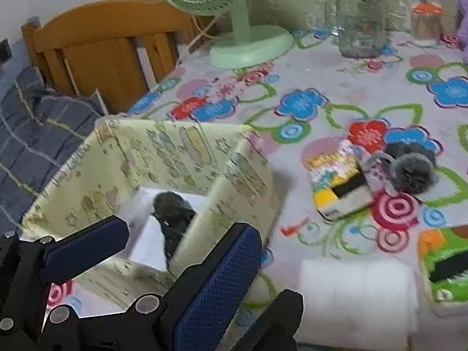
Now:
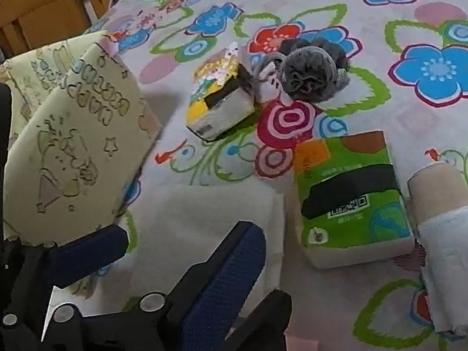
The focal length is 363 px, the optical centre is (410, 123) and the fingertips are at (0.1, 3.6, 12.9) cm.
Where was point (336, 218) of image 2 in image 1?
[456, 282]
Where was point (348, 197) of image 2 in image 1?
[462, 268]
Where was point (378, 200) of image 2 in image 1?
out of view
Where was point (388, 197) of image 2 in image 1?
out of view
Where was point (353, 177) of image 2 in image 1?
[464, 256]
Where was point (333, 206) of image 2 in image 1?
[451, 274]
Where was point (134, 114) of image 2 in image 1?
[268, 195]
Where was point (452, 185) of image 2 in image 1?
out of view
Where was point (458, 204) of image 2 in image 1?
out of view
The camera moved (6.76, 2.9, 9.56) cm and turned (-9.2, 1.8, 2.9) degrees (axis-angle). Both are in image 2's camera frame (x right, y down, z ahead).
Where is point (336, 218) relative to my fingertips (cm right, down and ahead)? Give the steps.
Same point in image 1: (456, 282)
Lens distortion: too large to triangulate
Estimated depth ≈ 17.3 cm
Right of the camera ≈ -3.7 cm
Down from the camera ≈ 4.7 cm
From the fingertips = (right, down, depth) - fingertips = (-3.7, 4.7, 17.3) - (0.1, 3.6, 12.9) = (-3.8, 1.1, 4.4) cm
Is that point where the fingertips would close? no
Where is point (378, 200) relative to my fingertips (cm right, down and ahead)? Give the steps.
Same point in image 1: out of view, so can't triangulate
Estimated depth ≈ 17.6 cm
Right of the camera = (x - centre x) · depth / focal length = (378 - 410) · 17.6 / 363 = -1.6 cm
Down from the camera = (y - centre y) · depth / focal length = (200 - 123) · 17.6 / 363 = 3.7 cm
From the fingertips = (right, down, depth) - fingertips = (-1.6, 3.7, 17.6) - (0.1, 3.6, 12.9) = (-1.7, 0.1, 4.7) cm
Is that point where the fingertips would close? no
